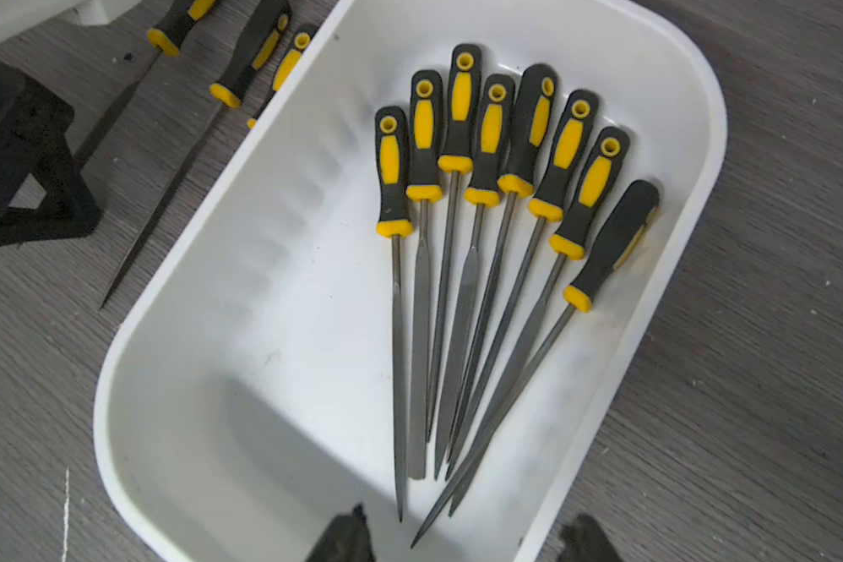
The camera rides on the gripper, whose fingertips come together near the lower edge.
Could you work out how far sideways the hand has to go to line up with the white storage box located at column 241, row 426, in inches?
4 inches left.
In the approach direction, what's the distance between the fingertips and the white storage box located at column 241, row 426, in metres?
0.12 metres.
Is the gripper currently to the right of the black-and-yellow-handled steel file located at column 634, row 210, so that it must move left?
No.
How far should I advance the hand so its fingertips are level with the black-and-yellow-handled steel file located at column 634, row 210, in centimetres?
16 centimetres.
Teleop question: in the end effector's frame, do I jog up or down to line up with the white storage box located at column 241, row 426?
Down.
